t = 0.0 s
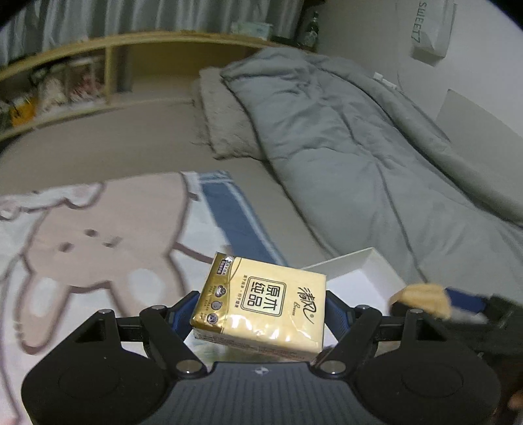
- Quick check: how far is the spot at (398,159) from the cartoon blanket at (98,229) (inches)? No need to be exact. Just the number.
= 23
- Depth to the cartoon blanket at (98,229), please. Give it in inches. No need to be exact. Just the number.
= 13
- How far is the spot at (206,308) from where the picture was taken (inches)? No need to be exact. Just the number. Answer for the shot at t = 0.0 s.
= 5
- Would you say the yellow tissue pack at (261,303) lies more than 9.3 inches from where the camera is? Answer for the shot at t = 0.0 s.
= Nope.
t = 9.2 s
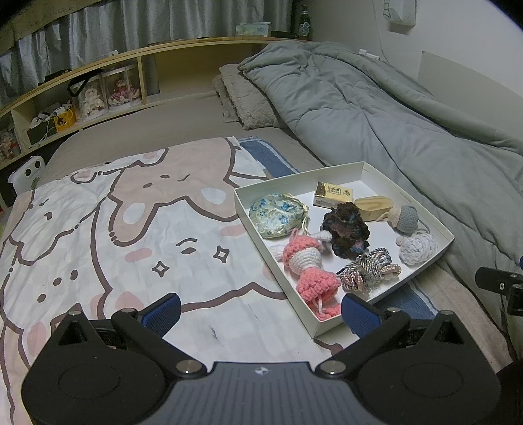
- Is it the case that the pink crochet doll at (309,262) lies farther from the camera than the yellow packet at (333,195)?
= Nope.
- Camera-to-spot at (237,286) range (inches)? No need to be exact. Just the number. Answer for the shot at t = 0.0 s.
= 5
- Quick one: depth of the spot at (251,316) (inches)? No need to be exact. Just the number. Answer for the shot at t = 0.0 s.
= 5
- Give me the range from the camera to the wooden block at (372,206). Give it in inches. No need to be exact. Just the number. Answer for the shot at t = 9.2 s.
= 16
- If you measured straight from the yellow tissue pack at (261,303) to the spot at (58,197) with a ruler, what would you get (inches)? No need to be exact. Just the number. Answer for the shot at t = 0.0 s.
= 19
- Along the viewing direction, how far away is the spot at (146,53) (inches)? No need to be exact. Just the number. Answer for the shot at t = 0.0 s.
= 30
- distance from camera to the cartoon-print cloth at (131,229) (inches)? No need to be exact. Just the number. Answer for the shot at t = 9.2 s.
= 16
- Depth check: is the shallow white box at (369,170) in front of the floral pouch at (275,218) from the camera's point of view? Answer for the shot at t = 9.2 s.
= Nope.
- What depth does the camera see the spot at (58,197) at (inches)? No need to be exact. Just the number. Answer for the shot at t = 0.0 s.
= 14
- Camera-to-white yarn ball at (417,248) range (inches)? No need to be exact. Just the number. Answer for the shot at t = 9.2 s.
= 13
